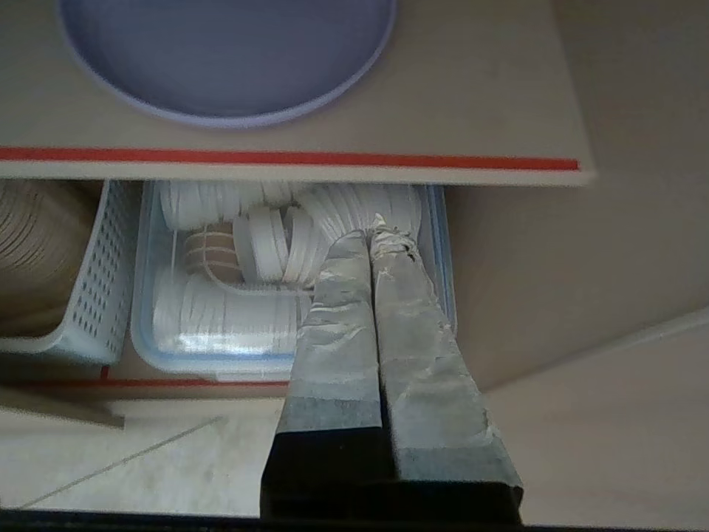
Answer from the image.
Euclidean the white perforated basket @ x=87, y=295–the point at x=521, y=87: 0.44 metres
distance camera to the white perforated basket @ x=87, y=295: 0.47 metres
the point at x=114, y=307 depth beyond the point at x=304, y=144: 0.28 metres
